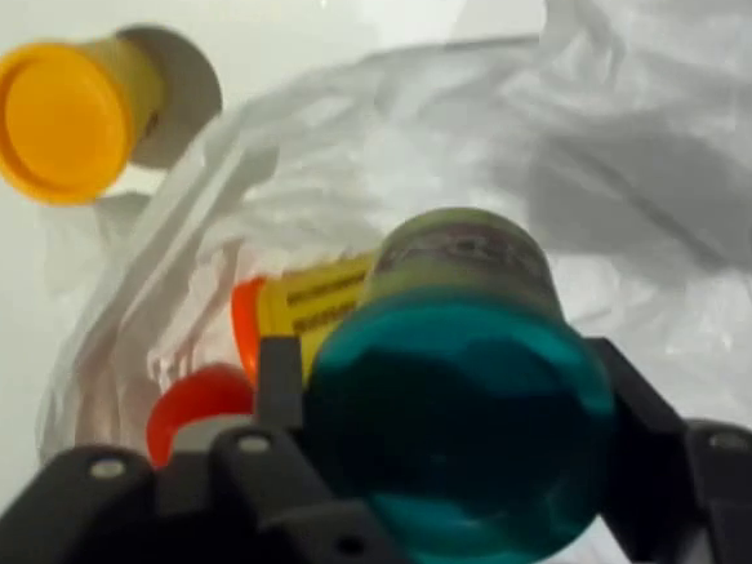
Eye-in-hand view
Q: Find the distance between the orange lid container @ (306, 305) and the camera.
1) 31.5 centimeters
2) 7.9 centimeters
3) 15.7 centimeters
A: 1
